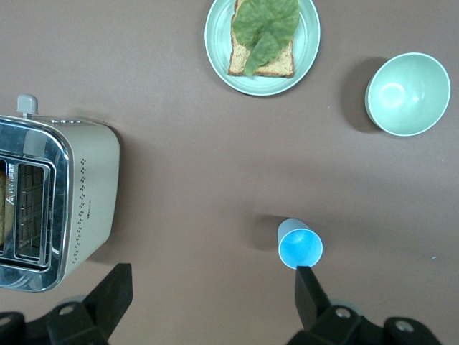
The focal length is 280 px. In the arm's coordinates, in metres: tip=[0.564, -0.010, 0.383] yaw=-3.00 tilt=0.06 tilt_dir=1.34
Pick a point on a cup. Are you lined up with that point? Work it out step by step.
Cup: at (300, 244)
Spot straight below the gripper: (231, 178)
Offset right in the picture ≈ 0.134 m
Offset up in the picture ≈ -0.131 m
Picture right, in the arm's axes = (cos(yaw), sin(yaw)) = (cos(-3.00), sin(-3.00)) = (-0.990, -0.141)
Picture up, in the arm's axes = (-sin(yaw), cos(yaw)) = (0.141, -0.990)
Move = offset right × picture right + offset up × picture up = 0.134 × (-0.990, -0.141) + (-0.131) × (0.141, -0.990) = (-0.151, 0.111) m
Goal = tip + move = (0.564, -0.010) + (-0.151, 0.111) = (0.413, 0.101) m
Length of the move = √((-0.151)² + 0.111²) = 0.187 m
Lined up (within 0.02 m)? 0.187 ≥ 0.02, so no
